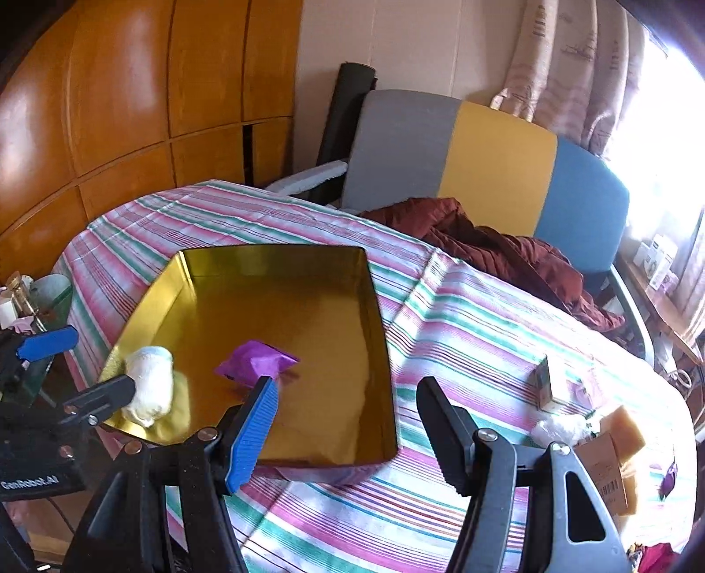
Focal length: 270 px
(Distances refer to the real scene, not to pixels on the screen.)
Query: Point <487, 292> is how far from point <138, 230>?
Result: About 749 mm
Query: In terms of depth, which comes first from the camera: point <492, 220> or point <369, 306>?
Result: Point <369, 306>
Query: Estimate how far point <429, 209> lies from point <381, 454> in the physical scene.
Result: About 534 mm
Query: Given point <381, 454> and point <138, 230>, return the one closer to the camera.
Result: Point <381, 454>
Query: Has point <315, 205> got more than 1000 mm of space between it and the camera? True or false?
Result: False
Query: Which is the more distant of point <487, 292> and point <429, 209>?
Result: Point <429, 209>
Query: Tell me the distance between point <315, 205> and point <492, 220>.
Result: About 626 mm
